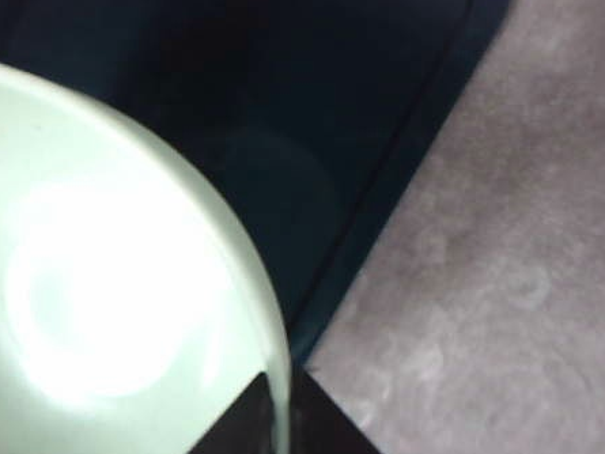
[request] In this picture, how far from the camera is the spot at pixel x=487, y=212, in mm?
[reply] 206 mm
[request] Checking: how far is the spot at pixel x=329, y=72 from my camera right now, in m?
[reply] 0.205 m
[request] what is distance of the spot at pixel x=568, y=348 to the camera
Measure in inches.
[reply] 8.2 in
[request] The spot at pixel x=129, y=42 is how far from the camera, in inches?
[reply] 8.4 in
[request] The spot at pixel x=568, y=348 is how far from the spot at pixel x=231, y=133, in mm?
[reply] 134 mm
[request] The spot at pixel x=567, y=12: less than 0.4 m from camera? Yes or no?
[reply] yes
